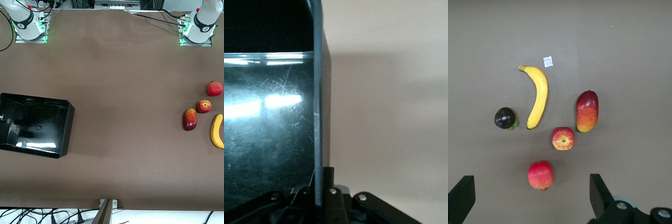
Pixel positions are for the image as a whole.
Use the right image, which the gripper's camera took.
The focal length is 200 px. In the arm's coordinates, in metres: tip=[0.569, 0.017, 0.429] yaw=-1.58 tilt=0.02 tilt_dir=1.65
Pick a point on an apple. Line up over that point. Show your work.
Apple: at (563, 138)
Going straight down, the gripper lands at: (545, 112)
Offset right in the image ≈ 0.050 m
Offset up in the image ≈ -0.064 m
Image right, in the arm's axes = (cos(yaw), sin(yaw)) = (cos(-1.58), sin(-1.58)) = (-0.009, -1.000)
Image up, in the arm's axes = (-sin(yaw), cos(yaw)) = (1.000, -0.009)
Move = offset right * image right + offset up * image up = 0.050 * (-0.009, -1.000) + (-0.064) * (1.000, -0.009) = (-0.064, -0.049) m
Goal = tip + move = (0.569, 0.017) + (-0.064, -0.049) = (0.505, -0.032) m
Distance to move = sqrt((-0.064)^2 + (-0.049)^2) = 0.081 m
Already lined up (within 0.02 m)? 0.081 >= 0.02, so no
